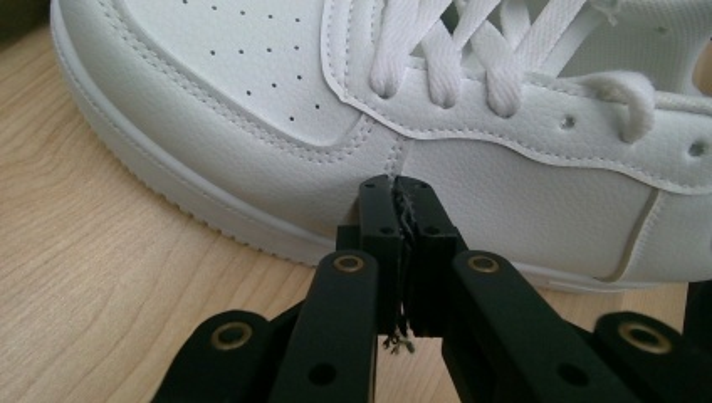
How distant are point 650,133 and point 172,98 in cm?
13.3

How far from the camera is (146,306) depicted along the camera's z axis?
11.8cm

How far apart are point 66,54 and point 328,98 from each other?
2.88 inches

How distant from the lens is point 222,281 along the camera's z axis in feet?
0.423

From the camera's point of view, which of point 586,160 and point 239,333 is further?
point 586,160

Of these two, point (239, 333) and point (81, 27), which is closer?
point (239, 333)

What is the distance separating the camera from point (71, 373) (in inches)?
4.18

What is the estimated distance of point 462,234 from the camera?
0.369ft

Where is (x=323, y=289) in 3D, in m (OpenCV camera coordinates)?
(-0.006, 0.015, 0.063)

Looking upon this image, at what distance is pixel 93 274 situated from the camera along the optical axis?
11.5cm

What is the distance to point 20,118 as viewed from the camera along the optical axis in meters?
0.119

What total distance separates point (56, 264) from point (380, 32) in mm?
121

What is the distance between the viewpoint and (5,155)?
11.5 cm

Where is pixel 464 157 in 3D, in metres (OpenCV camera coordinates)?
(0.032, -0.013, 0.109)

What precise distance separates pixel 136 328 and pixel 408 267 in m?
0.092

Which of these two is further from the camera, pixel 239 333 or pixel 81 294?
pixel 81 294

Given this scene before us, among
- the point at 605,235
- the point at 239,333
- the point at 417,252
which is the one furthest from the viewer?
the point at 605,235

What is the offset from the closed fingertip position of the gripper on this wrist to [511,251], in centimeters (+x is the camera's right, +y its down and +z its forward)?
(4.0, 1.4, 0.6)

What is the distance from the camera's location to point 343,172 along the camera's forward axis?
3.93 inches

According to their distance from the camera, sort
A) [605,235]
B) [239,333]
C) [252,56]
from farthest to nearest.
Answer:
[605,235] → [252,56] → [239,333]

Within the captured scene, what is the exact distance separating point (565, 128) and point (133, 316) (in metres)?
0.144

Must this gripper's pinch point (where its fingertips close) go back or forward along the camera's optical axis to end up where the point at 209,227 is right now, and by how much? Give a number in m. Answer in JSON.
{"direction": "forward", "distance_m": 0.021}

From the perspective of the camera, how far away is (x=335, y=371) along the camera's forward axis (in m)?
0.047

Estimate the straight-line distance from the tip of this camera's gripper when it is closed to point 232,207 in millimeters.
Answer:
49

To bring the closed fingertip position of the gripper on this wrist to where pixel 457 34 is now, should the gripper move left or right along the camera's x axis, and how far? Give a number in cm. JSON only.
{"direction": "right", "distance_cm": 1.9}

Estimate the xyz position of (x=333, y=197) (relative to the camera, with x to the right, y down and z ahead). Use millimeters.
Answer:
(-6, -1, 103)
